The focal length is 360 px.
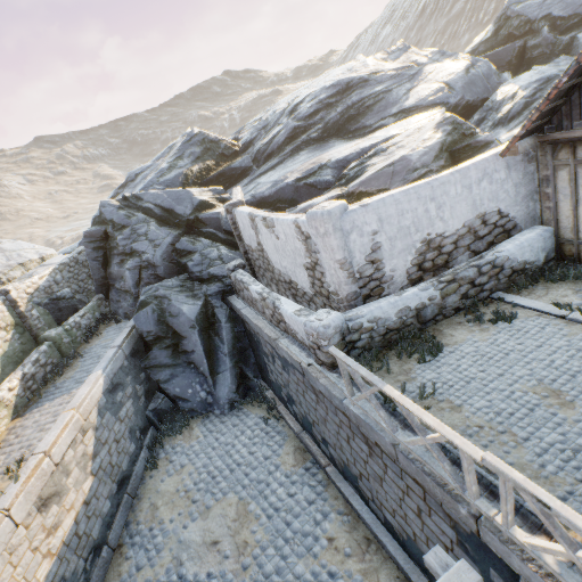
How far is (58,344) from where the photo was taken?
42.3ft

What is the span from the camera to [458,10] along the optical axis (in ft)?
255

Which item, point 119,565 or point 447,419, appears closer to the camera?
point 447,419

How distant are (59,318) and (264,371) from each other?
900 cm

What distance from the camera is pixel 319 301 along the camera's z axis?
940 centimetres

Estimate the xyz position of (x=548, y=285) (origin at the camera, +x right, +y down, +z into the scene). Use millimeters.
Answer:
(5607, -156, 8412)

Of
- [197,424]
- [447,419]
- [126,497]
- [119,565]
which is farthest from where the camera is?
[197,424]

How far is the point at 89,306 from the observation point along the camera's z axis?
1547cm

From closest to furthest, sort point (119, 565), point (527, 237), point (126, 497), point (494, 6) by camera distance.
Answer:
point (527, 237)
point (119, 565)
point (126, 497)
point (494, 6)

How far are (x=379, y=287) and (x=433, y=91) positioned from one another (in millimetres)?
14600

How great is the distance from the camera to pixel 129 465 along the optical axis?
11315mm

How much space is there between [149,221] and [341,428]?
37.7 ft

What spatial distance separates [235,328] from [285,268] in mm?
4295

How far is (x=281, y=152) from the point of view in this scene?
20.4 m

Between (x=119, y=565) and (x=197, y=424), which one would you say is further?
(x=197, y=424)

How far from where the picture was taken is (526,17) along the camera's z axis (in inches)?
811

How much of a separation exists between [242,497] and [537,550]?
295 inches

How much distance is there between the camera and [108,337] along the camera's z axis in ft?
45.6

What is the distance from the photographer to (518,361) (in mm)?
6755

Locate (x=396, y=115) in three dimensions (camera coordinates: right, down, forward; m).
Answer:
(5.18, -8.72, 18.05)

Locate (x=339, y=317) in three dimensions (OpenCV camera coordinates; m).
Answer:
(0.99, 0.52, 7.68)

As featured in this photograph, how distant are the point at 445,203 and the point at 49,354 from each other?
13385 mm

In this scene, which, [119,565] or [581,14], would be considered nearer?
[119,565]
